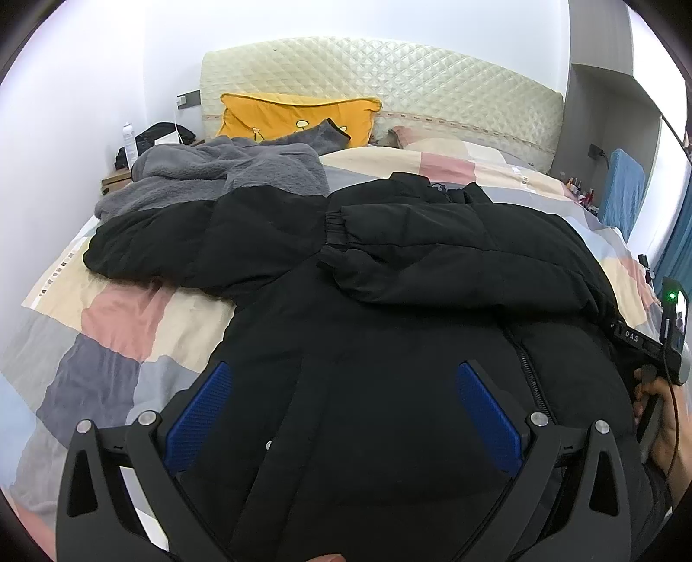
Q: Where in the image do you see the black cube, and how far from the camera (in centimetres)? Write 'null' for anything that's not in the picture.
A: null
Q: Distance between pixel x=408, y=224 and the grey fleece garment at pixel x=225, y=173 please
Answer in centimetres. Write 'null' for anything that's not in the picture.
A: approximately 41.3 cm
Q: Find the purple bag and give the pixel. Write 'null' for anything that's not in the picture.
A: null
